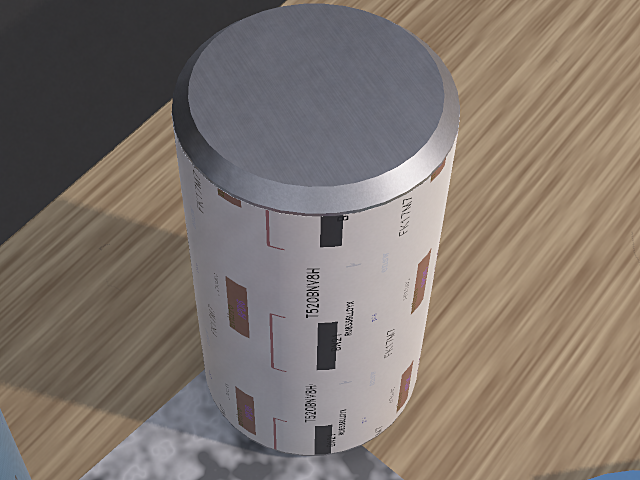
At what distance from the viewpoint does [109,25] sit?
770 mm

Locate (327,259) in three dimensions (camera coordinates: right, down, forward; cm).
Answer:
(0.2, 0.4, 24.8)

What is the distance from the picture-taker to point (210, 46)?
0.850ft

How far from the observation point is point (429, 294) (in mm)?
299

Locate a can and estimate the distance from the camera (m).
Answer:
[313,218], 0.236 m

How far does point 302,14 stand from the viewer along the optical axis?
266 mm

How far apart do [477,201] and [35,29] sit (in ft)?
1.36

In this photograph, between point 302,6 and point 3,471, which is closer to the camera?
point 3,471

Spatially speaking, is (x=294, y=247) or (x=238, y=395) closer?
(x=294, y=247)

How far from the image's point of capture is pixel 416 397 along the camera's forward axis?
342 mm

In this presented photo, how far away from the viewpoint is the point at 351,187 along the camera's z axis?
0.769ft

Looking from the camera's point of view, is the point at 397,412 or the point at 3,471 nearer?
the point at 3,471

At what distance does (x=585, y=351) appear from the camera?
0.35 meters

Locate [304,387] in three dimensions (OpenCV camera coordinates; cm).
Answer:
(-0.4, 3.9, 29.3)

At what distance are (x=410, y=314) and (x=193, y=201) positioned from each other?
0.07 meters

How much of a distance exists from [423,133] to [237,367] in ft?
0.30

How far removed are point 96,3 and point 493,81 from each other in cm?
39.9

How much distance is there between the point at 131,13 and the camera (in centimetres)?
78.4
